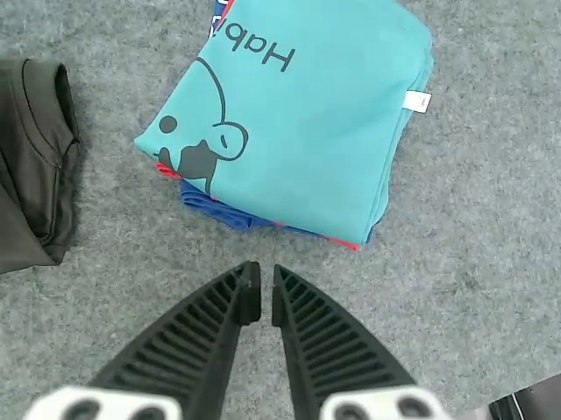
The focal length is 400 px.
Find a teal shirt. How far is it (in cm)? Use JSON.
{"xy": [298, 115], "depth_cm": 23.7}
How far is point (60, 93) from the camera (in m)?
0.266
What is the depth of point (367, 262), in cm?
30.8
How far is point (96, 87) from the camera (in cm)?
27.2
